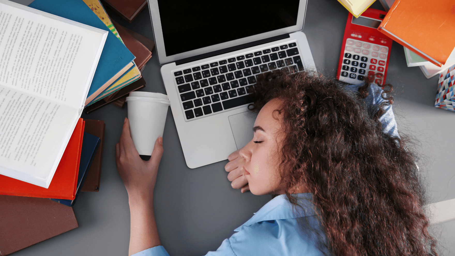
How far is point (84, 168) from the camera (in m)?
0.63
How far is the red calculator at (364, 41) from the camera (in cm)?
81.9
